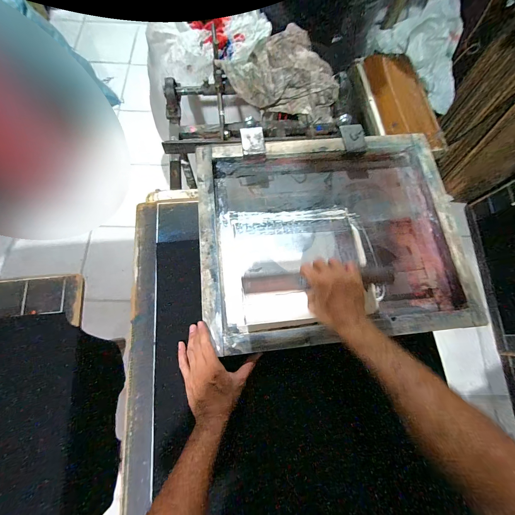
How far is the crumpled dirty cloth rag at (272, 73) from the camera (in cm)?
67.1
